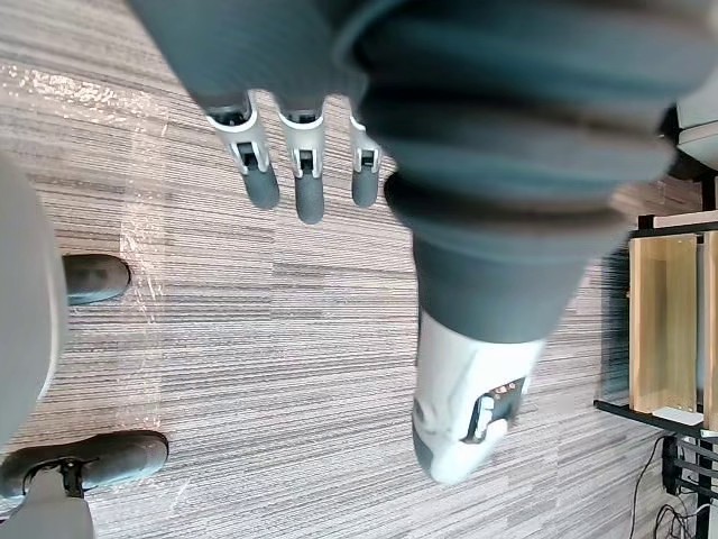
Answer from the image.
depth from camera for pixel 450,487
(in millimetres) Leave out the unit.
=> 801
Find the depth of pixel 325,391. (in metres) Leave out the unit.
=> 0.643
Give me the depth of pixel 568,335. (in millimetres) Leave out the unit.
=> 1019
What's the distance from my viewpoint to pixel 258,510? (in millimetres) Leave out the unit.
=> 586
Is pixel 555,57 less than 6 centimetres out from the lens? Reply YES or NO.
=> YES
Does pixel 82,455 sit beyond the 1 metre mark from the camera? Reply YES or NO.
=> NO
